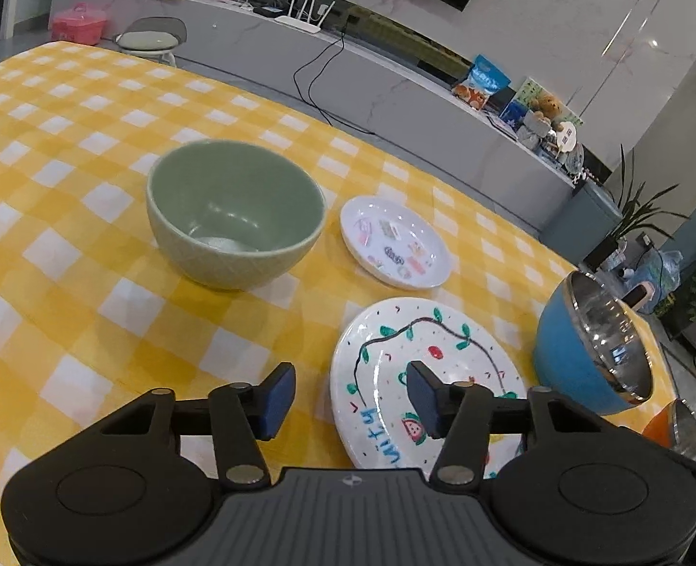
In this image, the depth of the yellow checked tablecloth at column 61, row 203 is roughly 16.7 centimetres.
In this image, the depth of the small white plate at column 395, row 241 is roughly 27.4 centimetres.
In this image, the depth of the green ceramic bowl at column 236, row 213 is roughly 20.8 centimetres.
In this image, the depth of the blue bowl at column 585, row 353 is roughly 19.0 centimetres.
In this image, the depth of the vine-painted plate at column 386, row 364 is roughly 19.2 centimetres.
In this image, the depth of the point at column 408, row 154 is roughly 142.0 centimetres.
